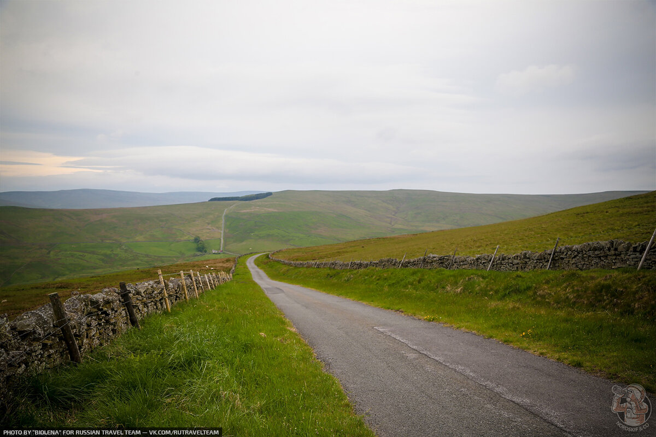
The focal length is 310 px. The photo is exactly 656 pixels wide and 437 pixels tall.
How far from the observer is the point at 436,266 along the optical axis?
75.3 ft

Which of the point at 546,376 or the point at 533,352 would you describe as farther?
the point at 533,352

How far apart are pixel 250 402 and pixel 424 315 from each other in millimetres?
10856

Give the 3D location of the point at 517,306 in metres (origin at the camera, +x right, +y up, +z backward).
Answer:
(8.29, -3.83, -13.55)

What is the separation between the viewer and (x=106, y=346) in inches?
323

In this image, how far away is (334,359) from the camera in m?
9.41

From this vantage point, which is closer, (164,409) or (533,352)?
(164,409)

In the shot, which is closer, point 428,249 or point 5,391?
point 5,391

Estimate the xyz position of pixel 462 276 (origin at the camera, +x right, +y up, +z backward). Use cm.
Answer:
(815, -350, -1886)

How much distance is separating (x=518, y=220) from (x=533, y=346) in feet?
242

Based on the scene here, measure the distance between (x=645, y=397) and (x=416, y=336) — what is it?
6.09 m

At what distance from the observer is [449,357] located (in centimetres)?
903

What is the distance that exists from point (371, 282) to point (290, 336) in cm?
1564

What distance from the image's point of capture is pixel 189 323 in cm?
1024

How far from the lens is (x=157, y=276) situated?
51812mm

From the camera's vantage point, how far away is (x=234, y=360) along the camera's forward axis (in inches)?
309

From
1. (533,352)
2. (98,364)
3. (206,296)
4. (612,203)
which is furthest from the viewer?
(612,203)

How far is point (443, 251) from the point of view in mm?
38031

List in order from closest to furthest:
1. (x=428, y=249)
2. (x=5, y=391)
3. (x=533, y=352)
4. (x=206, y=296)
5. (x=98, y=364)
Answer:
1. (x=5, y=391)
2. (x=98, y=364)
3. (x=533, y=352)
4. (x=206, y=296)
5. (x=428, y=249)

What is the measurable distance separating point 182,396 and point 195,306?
9.52m

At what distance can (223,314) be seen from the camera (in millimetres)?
12531

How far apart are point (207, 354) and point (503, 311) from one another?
12063 millimetres

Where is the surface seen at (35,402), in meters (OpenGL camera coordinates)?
(-5.21, -3.28, -5.53)
